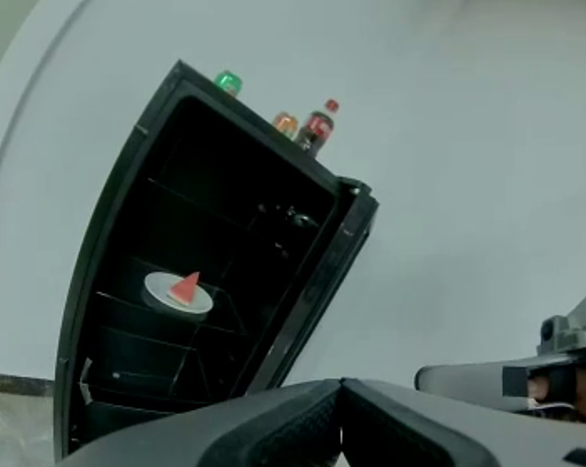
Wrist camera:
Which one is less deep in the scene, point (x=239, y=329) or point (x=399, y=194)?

point (x=239, y=329)

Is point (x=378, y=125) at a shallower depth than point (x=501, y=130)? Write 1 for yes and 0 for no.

0

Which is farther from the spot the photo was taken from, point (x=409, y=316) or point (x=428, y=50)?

point (x=428, y=50)

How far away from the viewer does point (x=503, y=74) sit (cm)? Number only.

62.8

